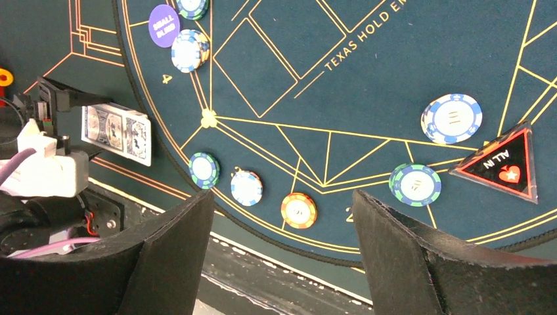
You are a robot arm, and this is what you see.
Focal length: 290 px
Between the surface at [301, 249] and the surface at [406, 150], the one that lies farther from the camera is the surface at [301, 249].
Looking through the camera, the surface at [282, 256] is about 14.0 inches away.
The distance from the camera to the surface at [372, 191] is 11.4 inches.
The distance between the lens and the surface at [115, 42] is 14.8 inches.
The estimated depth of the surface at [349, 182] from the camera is 11.7 inches.
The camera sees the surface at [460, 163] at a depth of 9.9 inches.
